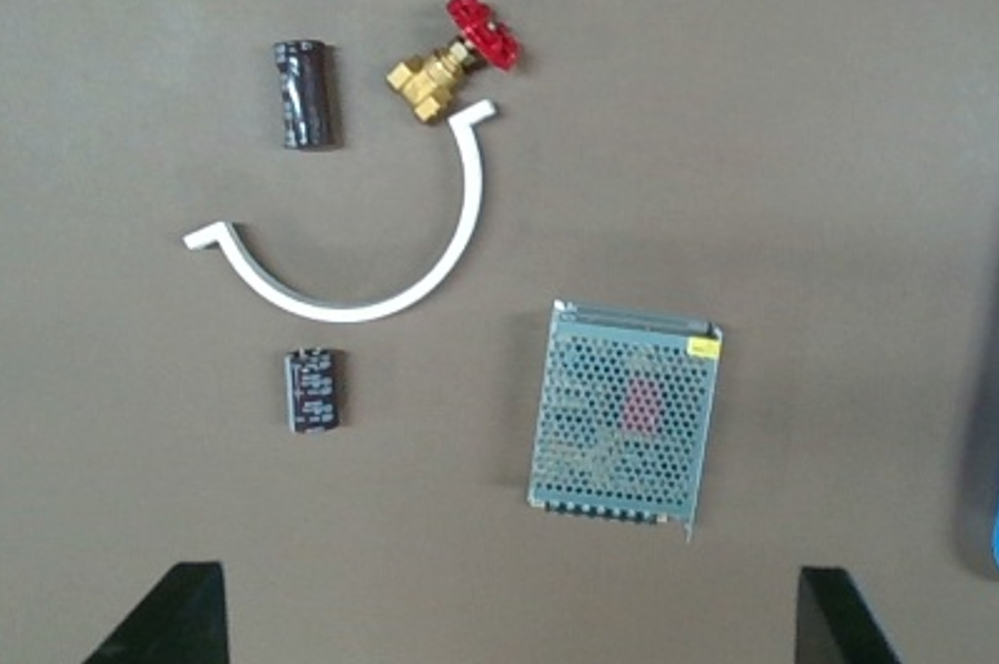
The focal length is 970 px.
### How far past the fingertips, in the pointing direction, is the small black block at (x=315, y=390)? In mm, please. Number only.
414

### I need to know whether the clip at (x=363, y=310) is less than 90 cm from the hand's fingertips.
Yes.

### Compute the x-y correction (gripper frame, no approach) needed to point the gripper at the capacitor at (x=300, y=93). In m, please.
left 0.148, up 0.119

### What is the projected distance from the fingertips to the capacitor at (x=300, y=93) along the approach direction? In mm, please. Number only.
407

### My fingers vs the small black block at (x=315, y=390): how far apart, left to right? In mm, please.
left 145

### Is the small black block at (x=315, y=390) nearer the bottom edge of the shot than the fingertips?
No.

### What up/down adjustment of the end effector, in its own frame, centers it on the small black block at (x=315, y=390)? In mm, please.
down 57

